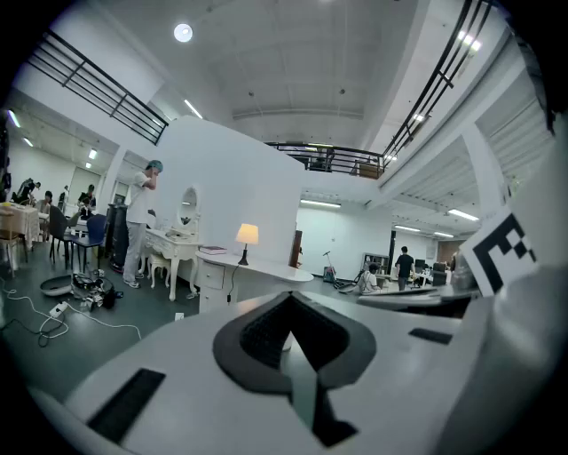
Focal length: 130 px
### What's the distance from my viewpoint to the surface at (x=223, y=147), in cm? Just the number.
193.1

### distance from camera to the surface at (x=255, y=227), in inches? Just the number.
46.7

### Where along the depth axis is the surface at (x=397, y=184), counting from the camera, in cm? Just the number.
214.6

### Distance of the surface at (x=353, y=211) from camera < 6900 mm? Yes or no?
Yes.

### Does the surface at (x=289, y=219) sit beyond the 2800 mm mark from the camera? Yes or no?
No.

